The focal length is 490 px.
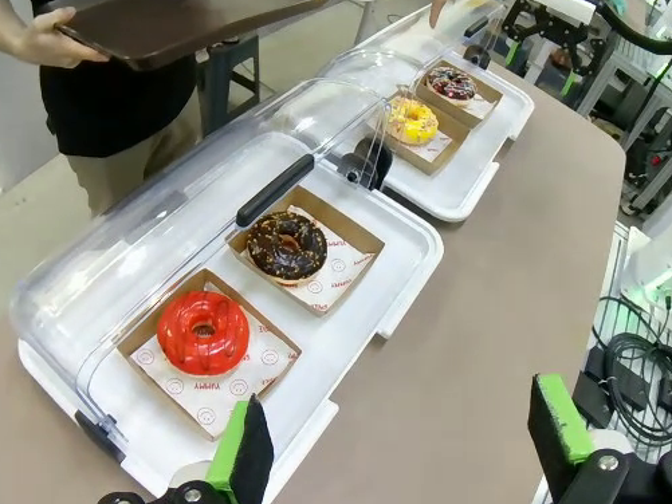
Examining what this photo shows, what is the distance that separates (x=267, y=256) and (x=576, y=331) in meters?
0.53

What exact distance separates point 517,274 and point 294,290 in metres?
0.40

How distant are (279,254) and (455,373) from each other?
0.893 ft

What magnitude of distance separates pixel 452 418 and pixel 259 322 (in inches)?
10.34

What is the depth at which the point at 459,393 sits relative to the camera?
589 mm

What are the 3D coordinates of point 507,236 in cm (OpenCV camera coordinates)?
(30.5, -2.8, 82.9)

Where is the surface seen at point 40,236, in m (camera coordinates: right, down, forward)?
(-0.983, -0.054, 1.419)

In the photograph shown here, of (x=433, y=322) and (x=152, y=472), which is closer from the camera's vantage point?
(x=152, y=472)

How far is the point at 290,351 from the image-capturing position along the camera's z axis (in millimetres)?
523

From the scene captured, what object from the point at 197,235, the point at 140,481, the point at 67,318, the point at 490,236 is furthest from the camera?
the point at 490,236

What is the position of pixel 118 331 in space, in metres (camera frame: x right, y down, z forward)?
(-0.227, 0.082, 0.469)

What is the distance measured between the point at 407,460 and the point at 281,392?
162 mm

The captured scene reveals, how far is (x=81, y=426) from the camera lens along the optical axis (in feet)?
1.27

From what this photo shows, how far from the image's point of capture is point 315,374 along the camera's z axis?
52.6 centimetres

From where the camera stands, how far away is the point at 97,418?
0.40m

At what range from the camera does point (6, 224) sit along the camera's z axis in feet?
4.55

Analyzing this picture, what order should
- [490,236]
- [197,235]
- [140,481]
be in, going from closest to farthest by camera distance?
1. [140,481]
2. [197,235]
3. [490,236]

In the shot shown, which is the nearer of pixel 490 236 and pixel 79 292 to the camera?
pixel 79 292

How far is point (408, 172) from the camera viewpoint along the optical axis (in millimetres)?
818

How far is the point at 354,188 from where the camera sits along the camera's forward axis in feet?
2.39

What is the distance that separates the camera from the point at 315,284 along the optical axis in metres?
0.60

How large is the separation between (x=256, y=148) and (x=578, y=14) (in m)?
0.48

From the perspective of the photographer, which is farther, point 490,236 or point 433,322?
point 490,236
